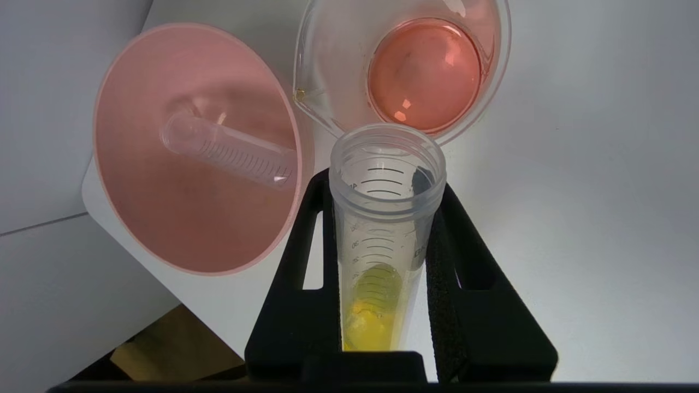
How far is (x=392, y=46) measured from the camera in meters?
0.232

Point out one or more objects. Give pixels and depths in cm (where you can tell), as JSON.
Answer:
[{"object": "beaker", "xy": [327, 71]}, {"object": "empty clear tube", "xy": [229, 149]}, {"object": "pink bowl", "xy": [164, 235], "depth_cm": 24.3}]

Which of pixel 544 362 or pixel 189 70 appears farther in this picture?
pixel 189 70

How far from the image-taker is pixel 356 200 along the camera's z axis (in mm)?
100

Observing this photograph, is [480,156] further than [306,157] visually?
Yes

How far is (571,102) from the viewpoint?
21.2 centimetres

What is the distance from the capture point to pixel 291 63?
0.846 ft

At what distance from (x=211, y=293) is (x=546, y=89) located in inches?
12.69

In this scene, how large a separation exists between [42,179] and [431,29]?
1.101 ft

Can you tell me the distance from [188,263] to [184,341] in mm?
1464

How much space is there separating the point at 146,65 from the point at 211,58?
4.0 centimetres

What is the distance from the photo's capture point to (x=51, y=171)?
300 millimetres

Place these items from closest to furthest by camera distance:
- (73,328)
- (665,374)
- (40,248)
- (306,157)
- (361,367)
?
(361,367), (306,157), (665,374), (40,248), (73,328)

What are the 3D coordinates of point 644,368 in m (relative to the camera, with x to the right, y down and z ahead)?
(0.196, 0.115, 0.229)

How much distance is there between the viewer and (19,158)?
0.269 m

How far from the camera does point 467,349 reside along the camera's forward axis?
65 mm

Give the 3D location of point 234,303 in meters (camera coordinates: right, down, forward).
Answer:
(-0.105, 0.103, 0.332)

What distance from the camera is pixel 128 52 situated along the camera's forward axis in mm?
206
